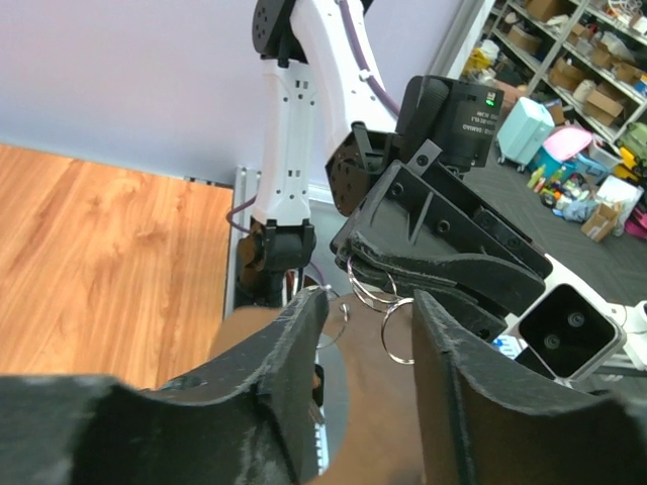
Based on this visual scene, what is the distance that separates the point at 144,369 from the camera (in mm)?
535

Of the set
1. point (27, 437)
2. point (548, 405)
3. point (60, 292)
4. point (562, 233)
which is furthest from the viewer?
point (562, 233)

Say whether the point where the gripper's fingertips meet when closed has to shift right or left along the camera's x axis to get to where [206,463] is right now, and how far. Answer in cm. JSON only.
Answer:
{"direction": "left", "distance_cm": 2.8}

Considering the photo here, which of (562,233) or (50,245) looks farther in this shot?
(562,233)

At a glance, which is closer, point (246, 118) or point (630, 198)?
point (246, 118)

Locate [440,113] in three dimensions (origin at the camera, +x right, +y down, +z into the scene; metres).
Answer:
(0.076, -0.084, 0.278)

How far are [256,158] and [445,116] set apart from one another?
63.9cm

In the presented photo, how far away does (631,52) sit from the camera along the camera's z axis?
378.7 centimetres

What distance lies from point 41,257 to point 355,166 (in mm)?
475

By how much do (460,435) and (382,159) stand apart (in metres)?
0.28

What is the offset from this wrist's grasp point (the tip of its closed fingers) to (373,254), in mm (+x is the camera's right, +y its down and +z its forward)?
(3, -15, 1)

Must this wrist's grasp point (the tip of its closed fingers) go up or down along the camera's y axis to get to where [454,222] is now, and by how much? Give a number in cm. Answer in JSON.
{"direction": "up", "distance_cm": 2.9}

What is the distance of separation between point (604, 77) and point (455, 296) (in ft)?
15.32

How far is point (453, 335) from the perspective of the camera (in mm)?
103

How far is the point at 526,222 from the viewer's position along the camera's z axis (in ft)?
9.60

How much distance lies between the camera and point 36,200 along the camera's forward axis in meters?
0.67

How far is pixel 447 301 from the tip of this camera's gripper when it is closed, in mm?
65

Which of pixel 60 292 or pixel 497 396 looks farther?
pixel 60 292

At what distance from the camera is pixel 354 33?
1.339ft

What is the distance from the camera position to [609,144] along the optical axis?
358.7 centimetres

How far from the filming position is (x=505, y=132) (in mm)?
3621

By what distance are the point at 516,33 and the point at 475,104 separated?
5209mm

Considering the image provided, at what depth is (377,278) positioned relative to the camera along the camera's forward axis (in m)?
0.15

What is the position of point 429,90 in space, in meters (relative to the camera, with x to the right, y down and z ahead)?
(0.068, -0.098, 0.275)

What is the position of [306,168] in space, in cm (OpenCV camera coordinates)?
(-1.9, -9.2, 54.6)

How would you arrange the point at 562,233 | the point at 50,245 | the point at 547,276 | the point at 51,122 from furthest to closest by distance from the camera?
the point at 562,233 → the point at 51,122 → the point at 50,245 → the point at 547,276

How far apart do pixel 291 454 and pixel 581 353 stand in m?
0.19
